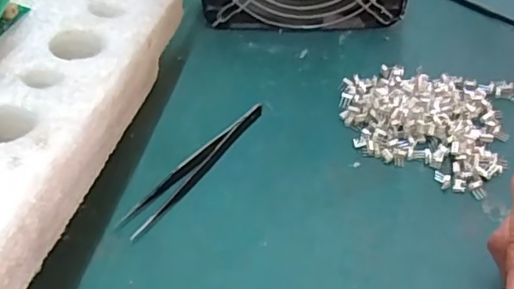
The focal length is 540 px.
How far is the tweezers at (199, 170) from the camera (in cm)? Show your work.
Edge pixels: (132, 233), (262, 111)
Physical size across the view: about 10.6 cm
Apparent size = sqrt((262 - 132)^2 + (233 - 111)^2) = 178 px
Distance = focal length * physical size / apparent size = 540 * 10.6 / 178 = 32.2 cm
